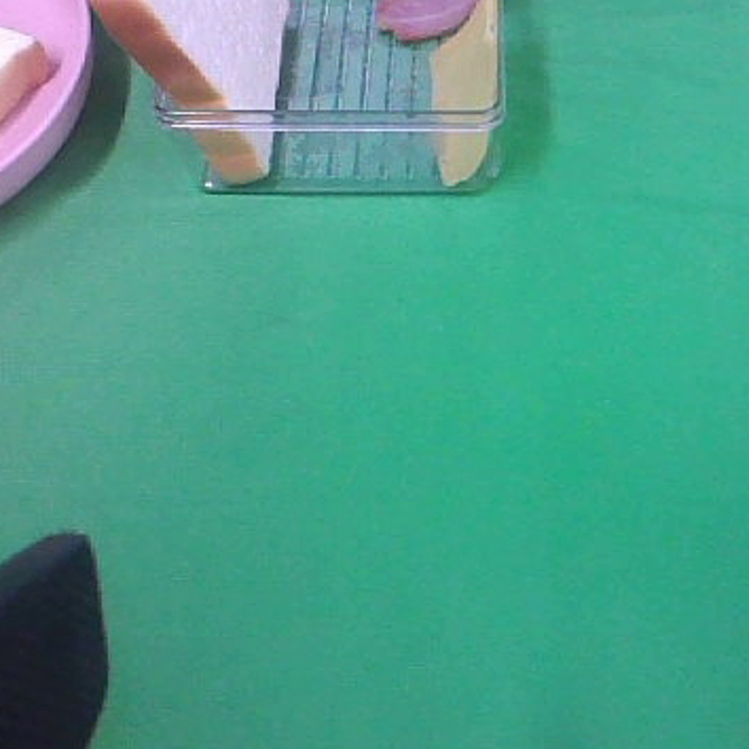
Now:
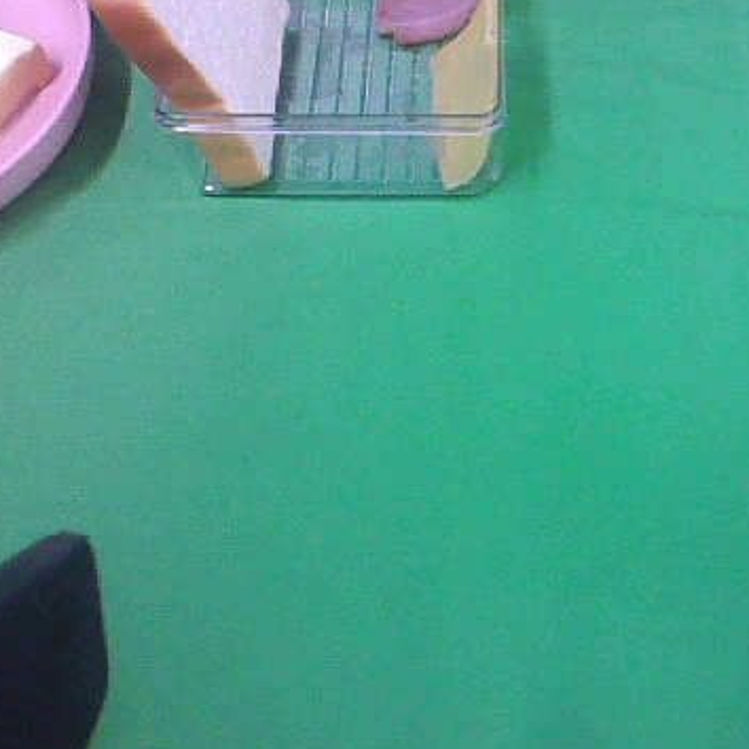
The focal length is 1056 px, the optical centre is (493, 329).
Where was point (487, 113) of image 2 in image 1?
[487, 109]
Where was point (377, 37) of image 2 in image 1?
[377, 33]
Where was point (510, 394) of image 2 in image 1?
[511, 392]
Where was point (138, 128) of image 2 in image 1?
[138, 124]
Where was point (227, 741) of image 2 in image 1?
[227, 739]
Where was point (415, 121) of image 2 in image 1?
[415, 118]
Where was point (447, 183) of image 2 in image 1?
[446, 179]
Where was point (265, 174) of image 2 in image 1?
[264, 171]
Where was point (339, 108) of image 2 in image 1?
[339, 105]
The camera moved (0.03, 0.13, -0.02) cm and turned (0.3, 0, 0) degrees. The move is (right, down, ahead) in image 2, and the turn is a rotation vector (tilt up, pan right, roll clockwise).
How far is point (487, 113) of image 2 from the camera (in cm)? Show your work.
In image 1: (487, 109)
Lens distortion: small
With the camera's turn undone = (487, 109) rotated by (-0.3, 0, 0) degrees = (487, 115)
Parallax in y = 115 - 113 = 2 px, too small to triangulate
Estimated depth ≈ 39.9 cm
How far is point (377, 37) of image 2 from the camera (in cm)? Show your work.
In image 1: (377, 33)
Lens distortion: small
With the camera's turn undone = (377, 33) rotated by (-0.3, 0, 0) degrees = (377, 39)
Parallax in y = 39 - 37 = 2 px, too small to triangulate
Estimated depth ≈ 48.0 cm
